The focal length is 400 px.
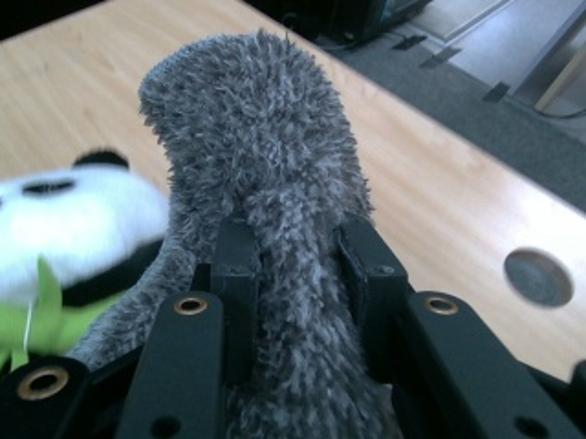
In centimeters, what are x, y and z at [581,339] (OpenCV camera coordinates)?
(19.9, 8.3, 29.3)

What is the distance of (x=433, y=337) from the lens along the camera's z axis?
66mm

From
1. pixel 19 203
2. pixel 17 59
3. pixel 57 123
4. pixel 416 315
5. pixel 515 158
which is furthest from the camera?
pixel 515 158

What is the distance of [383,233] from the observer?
12.85 inches

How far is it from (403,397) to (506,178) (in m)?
0.35

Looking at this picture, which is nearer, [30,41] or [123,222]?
[123,222]

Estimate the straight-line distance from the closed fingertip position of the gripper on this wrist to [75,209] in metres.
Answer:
0.14

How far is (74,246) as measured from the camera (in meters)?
0.18

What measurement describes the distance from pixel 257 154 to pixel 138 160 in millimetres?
267

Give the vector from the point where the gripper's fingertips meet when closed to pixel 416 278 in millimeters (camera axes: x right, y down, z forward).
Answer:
(92, 38, 194)

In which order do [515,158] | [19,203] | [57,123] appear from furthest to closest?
[515,158] → [57,123] → [19,203]

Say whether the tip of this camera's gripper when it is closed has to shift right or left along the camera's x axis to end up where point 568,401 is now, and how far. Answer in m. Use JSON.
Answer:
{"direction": "right", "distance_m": 0.042}

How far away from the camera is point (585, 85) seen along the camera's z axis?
4.693ft

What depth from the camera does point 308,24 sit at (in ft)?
4.96

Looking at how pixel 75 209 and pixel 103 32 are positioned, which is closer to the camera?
pixel 75 209

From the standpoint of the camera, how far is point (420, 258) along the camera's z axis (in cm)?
31.7

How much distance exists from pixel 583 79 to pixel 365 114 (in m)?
1.42

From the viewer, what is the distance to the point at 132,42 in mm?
437

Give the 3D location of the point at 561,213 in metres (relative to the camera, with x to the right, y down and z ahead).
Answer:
(0.226, -0.005, 0.356)

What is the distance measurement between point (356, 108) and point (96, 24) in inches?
12.67

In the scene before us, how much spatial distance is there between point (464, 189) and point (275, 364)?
0.32 m

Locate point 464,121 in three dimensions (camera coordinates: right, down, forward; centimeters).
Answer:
(56.6, -32.7, 137.4)

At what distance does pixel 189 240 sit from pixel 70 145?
30.0 centimetres

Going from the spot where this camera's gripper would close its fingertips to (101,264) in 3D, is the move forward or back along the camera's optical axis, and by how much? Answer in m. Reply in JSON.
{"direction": "forward", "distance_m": 0.074}

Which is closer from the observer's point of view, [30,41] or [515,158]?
[30,41]

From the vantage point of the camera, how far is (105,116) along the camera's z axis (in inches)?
14.60

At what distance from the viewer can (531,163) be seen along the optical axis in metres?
1.29
